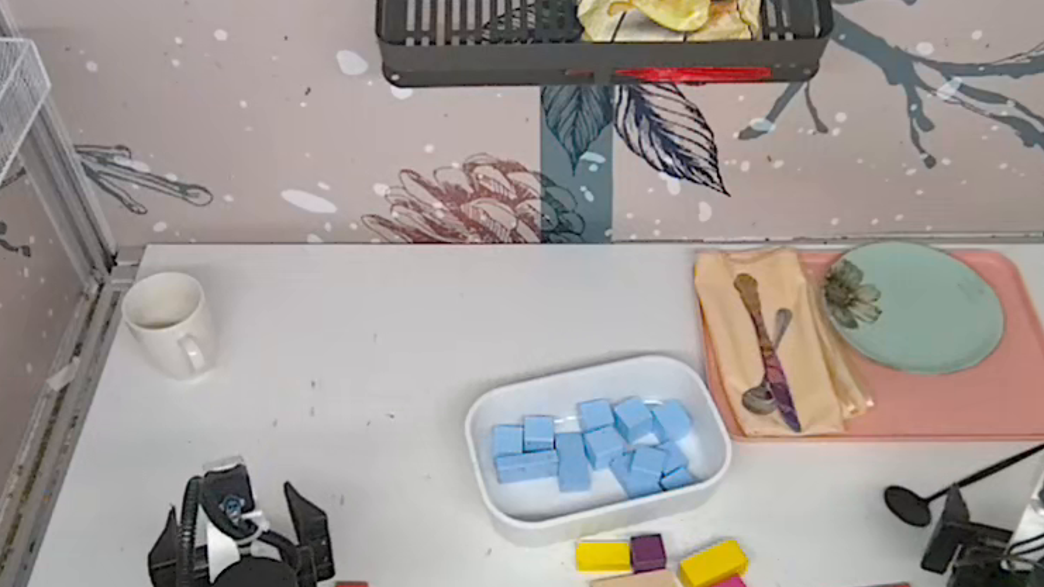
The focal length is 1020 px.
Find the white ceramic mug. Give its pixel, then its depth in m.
(162, 308), 1.075 m
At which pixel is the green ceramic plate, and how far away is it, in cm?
(916, 308), 115.0 cm
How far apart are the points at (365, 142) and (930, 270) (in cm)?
66.6
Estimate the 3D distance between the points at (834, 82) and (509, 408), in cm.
49.5
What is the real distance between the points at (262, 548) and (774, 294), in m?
0.664
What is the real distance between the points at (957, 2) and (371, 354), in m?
0.712
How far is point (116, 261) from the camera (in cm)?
125.6
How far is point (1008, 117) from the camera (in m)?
1.143
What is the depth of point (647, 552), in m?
0.951
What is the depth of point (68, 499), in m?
1.024
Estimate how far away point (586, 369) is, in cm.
103.4
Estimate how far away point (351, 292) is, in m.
1.187
